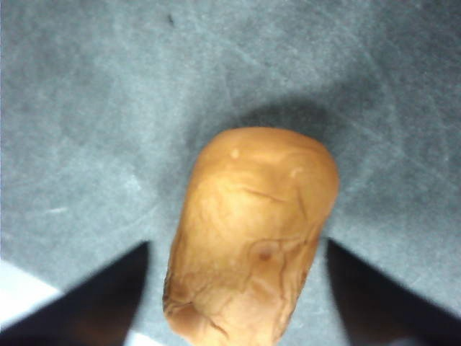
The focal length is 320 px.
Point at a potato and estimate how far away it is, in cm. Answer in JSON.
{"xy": [261, 194], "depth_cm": 8.8}
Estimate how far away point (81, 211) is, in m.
0.149
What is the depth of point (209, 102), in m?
0.128
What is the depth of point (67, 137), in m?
0.139
